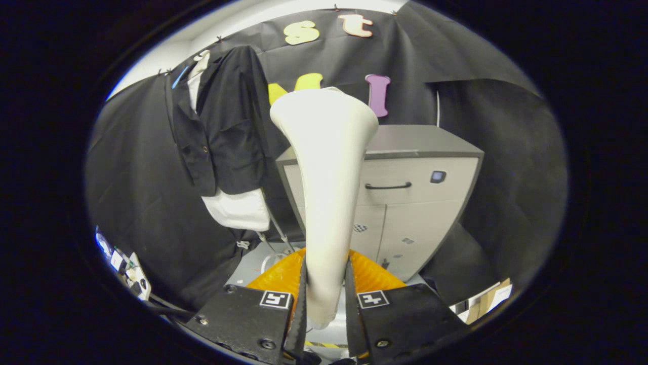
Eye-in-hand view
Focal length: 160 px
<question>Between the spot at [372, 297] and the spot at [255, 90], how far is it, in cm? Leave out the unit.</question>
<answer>55.6</answer>
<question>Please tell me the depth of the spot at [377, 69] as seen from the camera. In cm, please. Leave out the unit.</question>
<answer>60.2</answer>
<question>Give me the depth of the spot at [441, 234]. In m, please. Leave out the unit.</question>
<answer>0.448</answer>
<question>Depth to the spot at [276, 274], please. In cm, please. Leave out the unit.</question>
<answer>9.1</answer>
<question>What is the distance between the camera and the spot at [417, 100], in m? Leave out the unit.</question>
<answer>0.644</answer>
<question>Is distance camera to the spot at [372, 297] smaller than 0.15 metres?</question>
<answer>Yes</answer>
